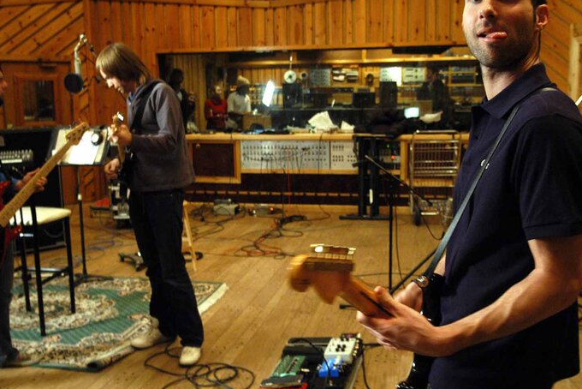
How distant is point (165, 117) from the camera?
3.20m

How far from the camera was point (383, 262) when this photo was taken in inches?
216

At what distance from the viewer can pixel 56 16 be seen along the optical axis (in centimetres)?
877

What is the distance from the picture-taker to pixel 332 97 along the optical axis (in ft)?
27.0

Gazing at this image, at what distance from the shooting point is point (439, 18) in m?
8.44

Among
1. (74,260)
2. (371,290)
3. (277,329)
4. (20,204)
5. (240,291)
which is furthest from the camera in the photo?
(74,260)

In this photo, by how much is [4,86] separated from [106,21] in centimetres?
621

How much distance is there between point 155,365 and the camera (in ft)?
11.3

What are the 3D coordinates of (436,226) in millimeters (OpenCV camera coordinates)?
(1697, 373, 6974)

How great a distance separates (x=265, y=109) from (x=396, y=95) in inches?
72.6

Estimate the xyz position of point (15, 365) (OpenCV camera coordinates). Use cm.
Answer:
(-162, 101, 344)

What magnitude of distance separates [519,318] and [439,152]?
6293 millimetres

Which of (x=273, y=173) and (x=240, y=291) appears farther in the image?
(x=273, y=173)

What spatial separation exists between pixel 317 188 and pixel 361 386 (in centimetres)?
497

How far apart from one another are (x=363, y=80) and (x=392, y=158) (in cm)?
143

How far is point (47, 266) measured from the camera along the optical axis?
5367 mm

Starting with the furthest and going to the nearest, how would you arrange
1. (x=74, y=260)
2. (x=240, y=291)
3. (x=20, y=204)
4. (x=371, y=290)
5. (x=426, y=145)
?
(x=426, y=145) → (x=74, y=260) → (x=240, y=291) → (x=20, y=204) → (x=371, y=290)

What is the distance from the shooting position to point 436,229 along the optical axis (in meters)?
6.83

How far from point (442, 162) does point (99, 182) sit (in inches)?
203

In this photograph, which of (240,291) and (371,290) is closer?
(371,290)

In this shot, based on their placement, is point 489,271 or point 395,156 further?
point 395,156

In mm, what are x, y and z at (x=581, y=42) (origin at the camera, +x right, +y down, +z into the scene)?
(3007, -1575, 6241)

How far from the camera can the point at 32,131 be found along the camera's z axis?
18.9ft
